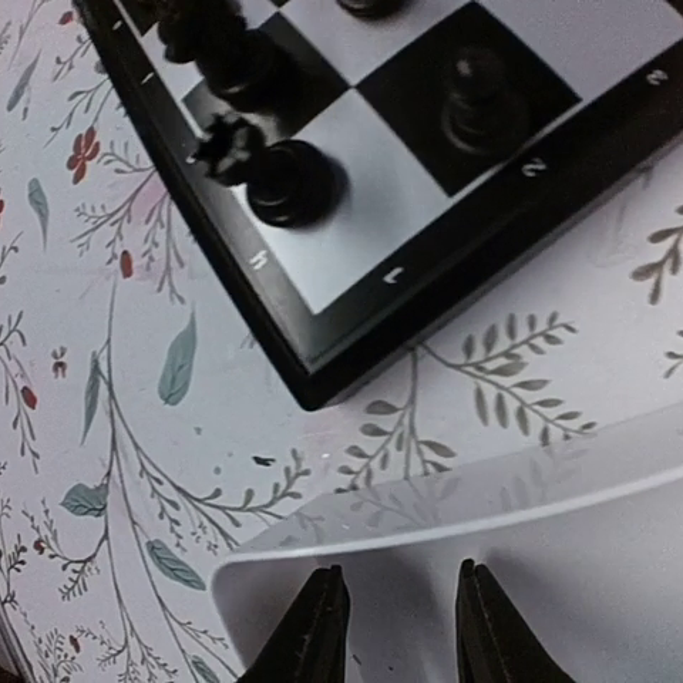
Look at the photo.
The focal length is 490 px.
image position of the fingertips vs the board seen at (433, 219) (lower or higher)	Lower
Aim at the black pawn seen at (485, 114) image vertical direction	Up
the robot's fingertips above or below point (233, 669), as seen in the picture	Above
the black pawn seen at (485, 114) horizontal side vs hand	Right
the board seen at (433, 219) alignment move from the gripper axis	Right: 0.6cm / up: 7.0cm
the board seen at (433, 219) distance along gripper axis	2.3cm
